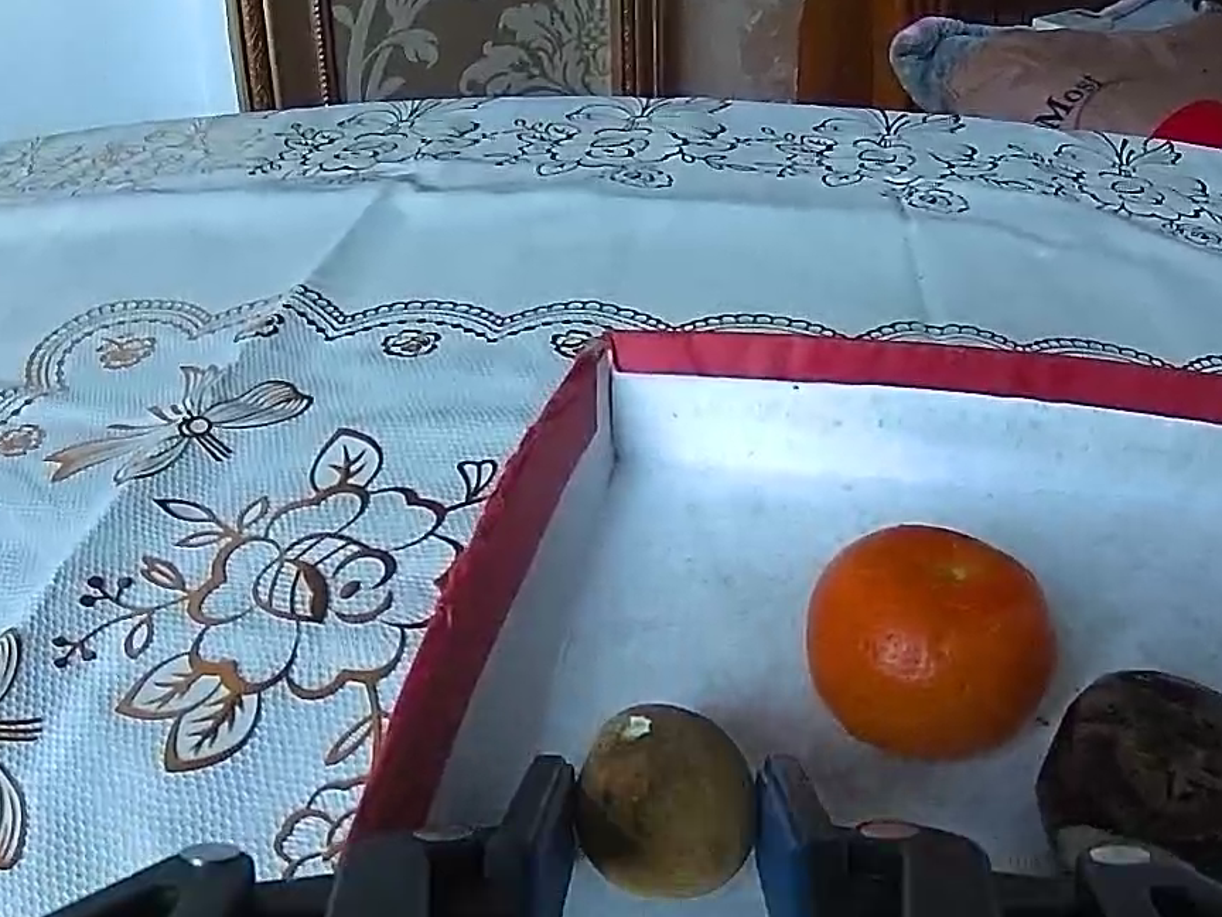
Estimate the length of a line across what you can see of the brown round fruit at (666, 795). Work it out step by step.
True span ≈ 2.8 cm
Edges: (658, 896), (675, 706)
Span in pixels = √((675 − 658)² + (896 − 706)²) = 191 px
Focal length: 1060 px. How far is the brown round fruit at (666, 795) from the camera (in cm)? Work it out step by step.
Depth = focal length × true span ÷ span in pixels = 1060 × 2.8 ÷ 191 = 15.5 cm
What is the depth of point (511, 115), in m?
0.495
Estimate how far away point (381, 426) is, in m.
0.271
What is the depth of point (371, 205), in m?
0.391
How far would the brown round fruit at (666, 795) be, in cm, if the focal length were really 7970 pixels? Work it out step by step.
Depth = focal length × true span ÷ span in pixels = 7970 × 2.8 ÷ 191 = 116.8 cm
